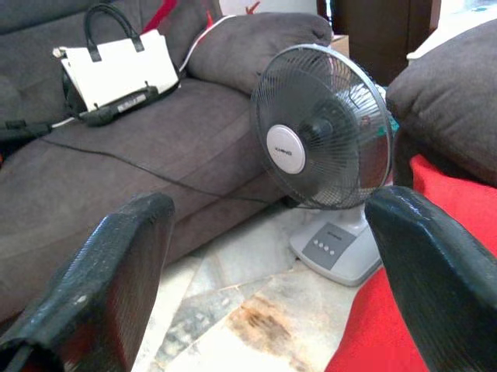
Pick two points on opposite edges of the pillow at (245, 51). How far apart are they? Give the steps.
Physical size ~ 36.9 cm
Edges: (201, 79), (307, 13)
Apparent size = sqrt((307 - 201)**2 + (79 - 13)**2) = 125 px
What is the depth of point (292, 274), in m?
0.85
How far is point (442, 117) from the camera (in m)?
0.36
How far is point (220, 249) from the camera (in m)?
0.97
